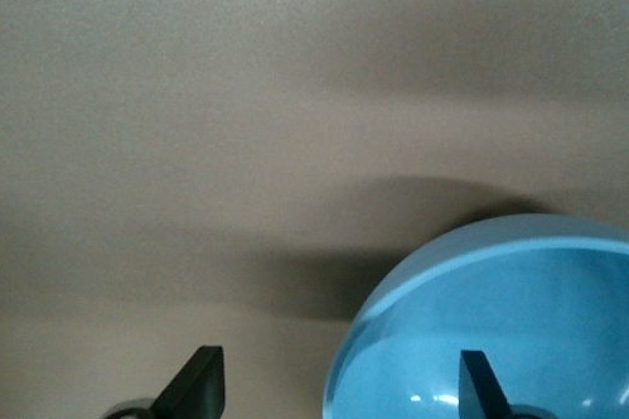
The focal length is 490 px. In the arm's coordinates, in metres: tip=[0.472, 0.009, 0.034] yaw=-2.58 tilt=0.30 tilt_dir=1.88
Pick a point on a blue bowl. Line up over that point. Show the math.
Blue bowl: at (570, 369)
Going straight down, the gripper lands at: (341, 383)
Offset right in the picture ≈ 0.087 m
Offset up in the picture ≈ -0.019 m (as if seen from straight overhead; perspective puts the point's pixel above the landing spot)
Picture right, in the arm's axes = (cos(yaw), sin(yaw)) = (cos(-2.58), sin(-2.58)) = (-0.846, -0.533)
Picture up, in the arm's axes = (-sin(yaw), cos(yaw)) = (0.533, -0.846)
Move = offset right · picture right + offset up · picture up = 0.087 · (-0.846, -0.533) + (-0.019) · (0.533, -0.846) = (-0.084, -0.030) m
Goal = tip + move = (0.472, 0.009) + (-0.084, -0.030) = (0.388, -0.021) m
Distance to move = √((-0.084)² + (-0.030)²) = 0.089 m
Already lined up (within 0.02 m)? 0.089 ≥ 0.02, so no
